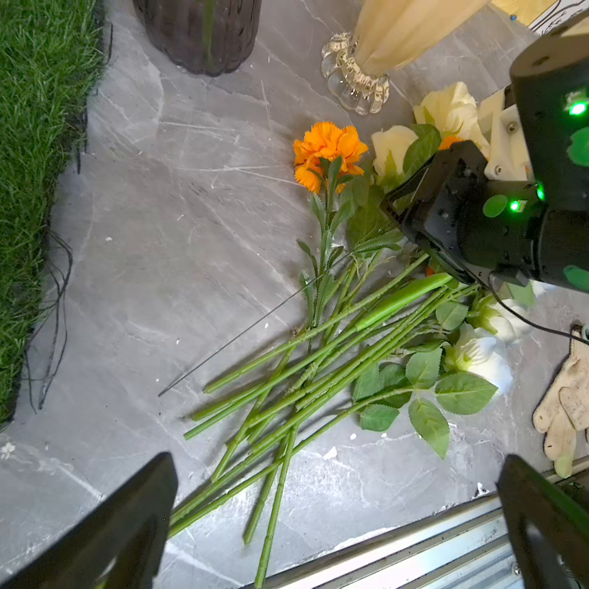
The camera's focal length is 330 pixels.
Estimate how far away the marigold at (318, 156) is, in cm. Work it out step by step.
Actual size ~ 6.9 cm
Opposite edges: (294, 167), (360, 140)
Size in pixels = sqrt((360 - 294)**2 + (167 - 140)**2) = 71 px
Depth = focal length * actual size / size in pixels = 330 * 6.9 / 71 = 32.1 cm
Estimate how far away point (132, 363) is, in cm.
24.8
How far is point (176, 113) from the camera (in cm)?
29.1
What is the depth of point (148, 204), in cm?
26.9
